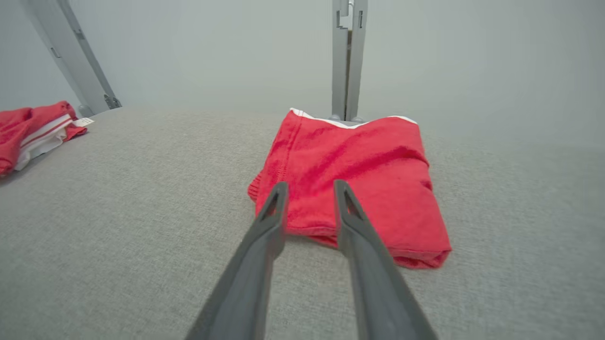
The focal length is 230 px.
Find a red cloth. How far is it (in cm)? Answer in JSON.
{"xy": [368, 155], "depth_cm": 22.6}
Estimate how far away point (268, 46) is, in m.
0.64
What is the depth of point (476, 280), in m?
0.17
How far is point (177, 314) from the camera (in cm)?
16.3
